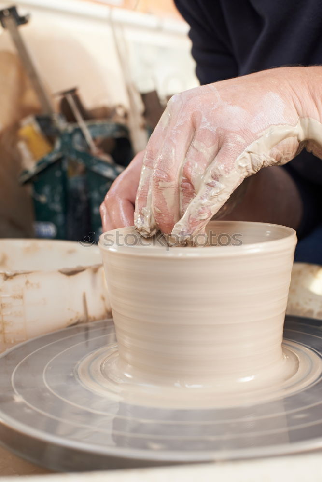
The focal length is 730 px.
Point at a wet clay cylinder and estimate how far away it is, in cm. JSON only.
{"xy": [201, 305], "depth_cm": 53.5}
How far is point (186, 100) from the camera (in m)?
0.570
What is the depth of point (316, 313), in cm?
73.7
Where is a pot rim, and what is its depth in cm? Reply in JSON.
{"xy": [211, 250], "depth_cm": 52.5}
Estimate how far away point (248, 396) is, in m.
0.531
